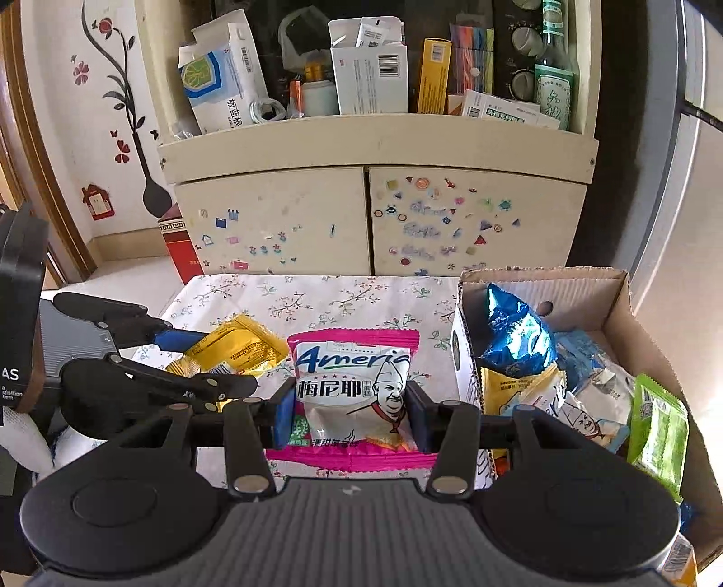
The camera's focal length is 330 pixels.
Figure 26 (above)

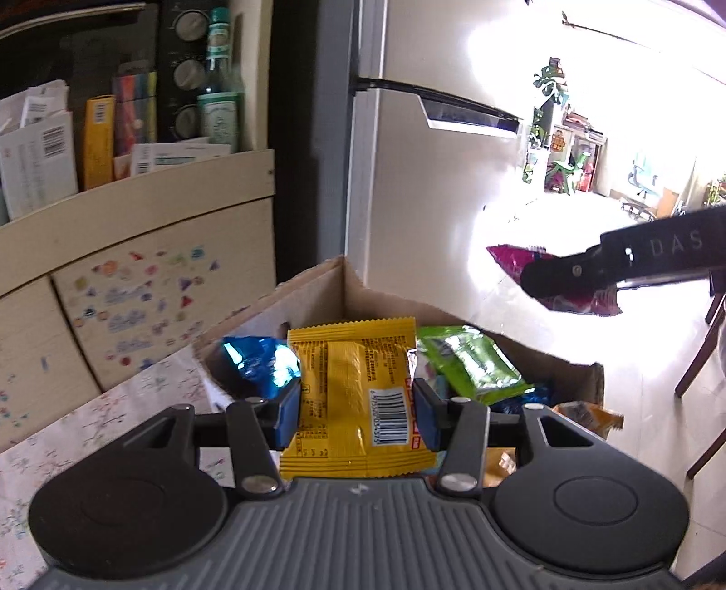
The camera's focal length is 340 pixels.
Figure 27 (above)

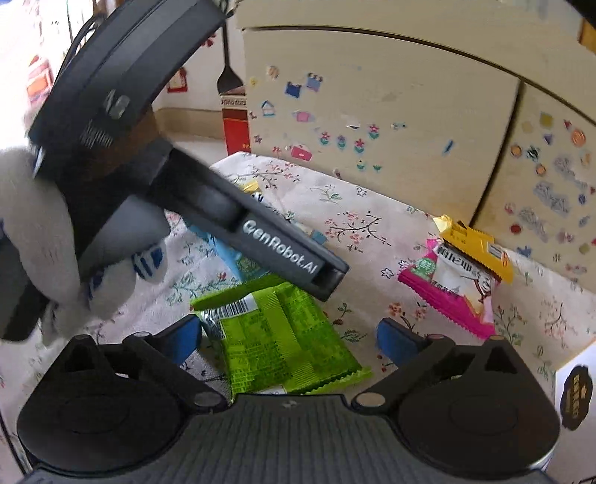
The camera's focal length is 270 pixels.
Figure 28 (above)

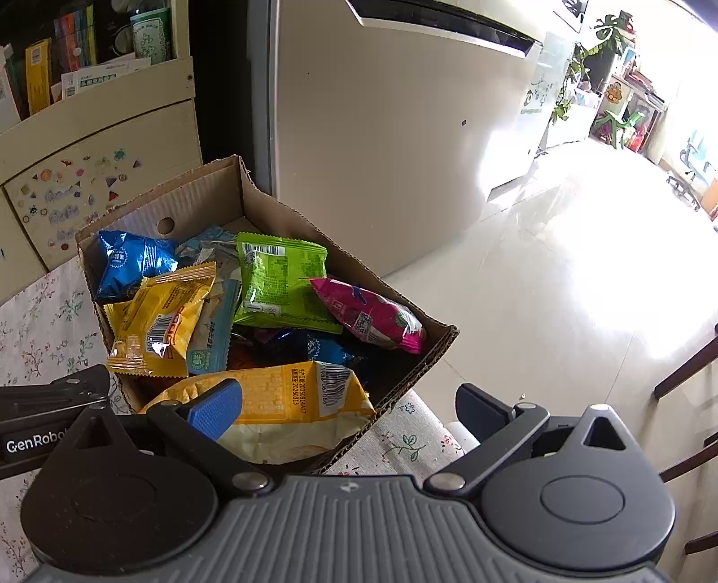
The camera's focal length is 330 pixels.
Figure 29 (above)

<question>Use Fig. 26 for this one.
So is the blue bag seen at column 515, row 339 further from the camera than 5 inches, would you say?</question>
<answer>yes</answer>
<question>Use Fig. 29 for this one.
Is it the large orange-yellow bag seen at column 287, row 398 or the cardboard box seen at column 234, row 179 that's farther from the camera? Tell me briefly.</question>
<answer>The cardboard box is further away.</answer>
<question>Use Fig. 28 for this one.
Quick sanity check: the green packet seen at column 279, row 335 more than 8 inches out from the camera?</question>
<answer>no</answer>
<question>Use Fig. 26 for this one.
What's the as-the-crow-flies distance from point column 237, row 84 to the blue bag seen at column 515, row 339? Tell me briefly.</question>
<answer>Close to 15.3 inches.</answer>
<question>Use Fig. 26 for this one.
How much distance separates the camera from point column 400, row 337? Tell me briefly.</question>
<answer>4.9 inches or so.</answer>
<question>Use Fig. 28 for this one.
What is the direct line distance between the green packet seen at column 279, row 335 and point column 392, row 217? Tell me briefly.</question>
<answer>Around 6.1 inches.</answer>
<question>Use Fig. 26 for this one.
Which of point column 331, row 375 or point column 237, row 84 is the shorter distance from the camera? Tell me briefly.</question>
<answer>Point column 331, row 375 is closer to the camera.</answer>
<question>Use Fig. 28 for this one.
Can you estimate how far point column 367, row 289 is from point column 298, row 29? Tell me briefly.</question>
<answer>roughly 9.0 inches</answer>
